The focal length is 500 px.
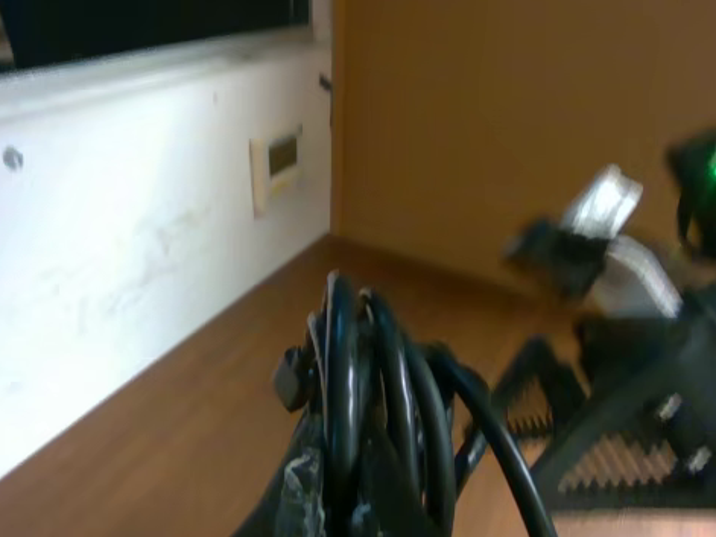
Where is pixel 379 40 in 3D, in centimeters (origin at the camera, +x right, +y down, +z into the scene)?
(3.6, -38.9, 84.0)

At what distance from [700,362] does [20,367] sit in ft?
1.968

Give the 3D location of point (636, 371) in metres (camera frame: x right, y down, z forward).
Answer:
(0.106, 0.040, 0.189)

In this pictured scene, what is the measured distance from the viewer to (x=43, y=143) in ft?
1.570

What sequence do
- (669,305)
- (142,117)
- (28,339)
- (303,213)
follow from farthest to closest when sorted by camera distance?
1. (303,213)
2. (142,117)
3. (28,339)
4. (669,305)

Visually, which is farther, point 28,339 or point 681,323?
point 28,339

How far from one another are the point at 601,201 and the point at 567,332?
0.619m

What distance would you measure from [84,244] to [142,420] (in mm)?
230

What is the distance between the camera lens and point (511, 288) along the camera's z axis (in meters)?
0.905

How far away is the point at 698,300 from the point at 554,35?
1.996 ft

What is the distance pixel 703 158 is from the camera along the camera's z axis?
239 millimetres

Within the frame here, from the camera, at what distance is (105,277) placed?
586 mm

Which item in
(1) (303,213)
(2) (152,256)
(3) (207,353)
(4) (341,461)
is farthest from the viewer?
(1) (303,213)

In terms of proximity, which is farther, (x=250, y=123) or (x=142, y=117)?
(x=250, y=123)

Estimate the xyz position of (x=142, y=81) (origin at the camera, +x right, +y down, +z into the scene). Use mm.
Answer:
(-251, -217, 567)

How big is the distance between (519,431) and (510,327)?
53.6 cm

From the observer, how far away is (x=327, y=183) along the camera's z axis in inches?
39.18

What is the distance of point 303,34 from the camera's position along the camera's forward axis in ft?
2.819

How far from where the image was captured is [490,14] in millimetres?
743

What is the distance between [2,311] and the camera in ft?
1.598

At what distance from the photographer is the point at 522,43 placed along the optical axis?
738mm

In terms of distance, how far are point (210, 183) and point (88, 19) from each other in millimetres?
588

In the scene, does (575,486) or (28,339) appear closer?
(575,486)
